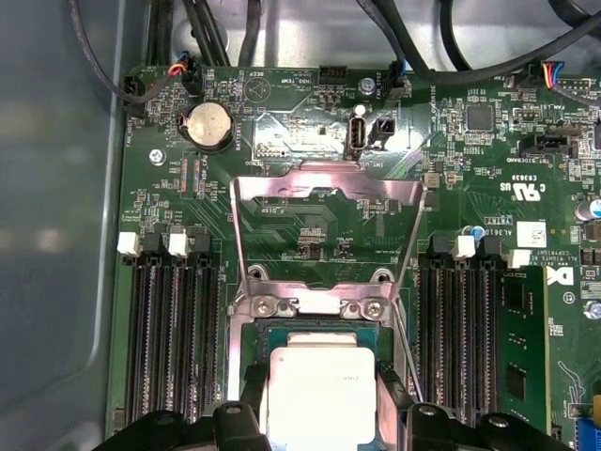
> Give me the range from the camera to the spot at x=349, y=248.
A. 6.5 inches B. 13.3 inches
A
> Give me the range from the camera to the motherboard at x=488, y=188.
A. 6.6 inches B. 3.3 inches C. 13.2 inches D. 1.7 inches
A
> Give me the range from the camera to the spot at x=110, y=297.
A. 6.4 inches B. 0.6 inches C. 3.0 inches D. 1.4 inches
A
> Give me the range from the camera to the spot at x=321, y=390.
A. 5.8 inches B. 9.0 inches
A
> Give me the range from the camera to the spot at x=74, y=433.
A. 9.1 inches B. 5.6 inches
B
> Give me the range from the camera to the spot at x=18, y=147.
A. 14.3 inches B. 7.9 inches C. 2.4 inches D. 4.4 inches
D
